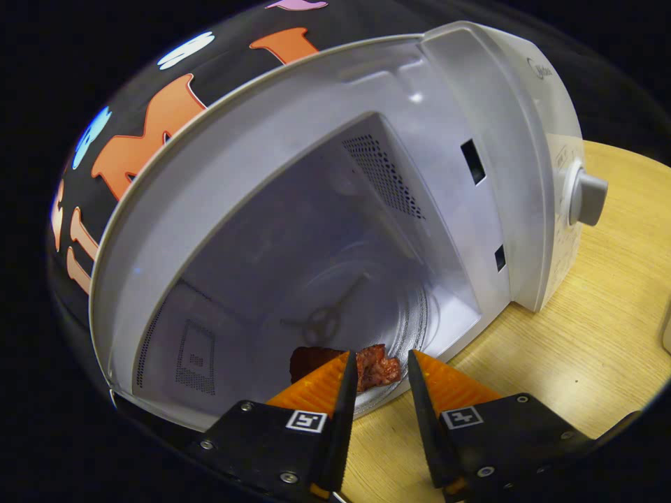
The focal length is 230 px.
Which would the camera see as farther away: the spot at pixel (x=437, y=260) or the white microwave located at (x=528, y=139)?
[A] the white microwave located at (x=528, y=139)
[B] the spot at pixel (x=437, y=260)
[B] the spot at pixel (x=437, y=260)
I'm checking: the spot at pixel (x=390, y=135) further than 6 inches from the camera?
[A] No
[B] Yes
[A] No
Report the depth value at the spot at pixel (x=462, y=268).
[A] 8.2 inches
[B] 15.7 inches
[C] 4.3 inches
[C] 4.3 inches
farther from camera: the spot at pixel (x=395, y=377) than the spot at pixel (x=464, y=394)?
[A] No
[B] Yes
[B] Yes
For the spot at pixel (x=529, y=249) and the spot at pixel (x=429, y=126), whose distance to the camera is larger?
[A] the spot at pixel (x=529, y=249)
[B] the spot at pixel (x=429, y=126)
[A] the spot at pixel (x=529, y=249)
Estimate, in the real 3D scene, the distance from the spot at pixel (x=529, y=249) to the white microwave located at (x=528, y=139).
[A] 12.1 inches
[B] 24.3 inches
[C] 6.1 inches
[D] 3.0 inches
[D] 3.0 inches
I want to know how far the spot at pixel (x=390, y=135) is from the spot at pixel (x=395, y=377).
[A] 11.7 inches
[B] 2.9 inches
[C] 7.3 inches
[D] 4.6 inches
[C] 7.3 inches
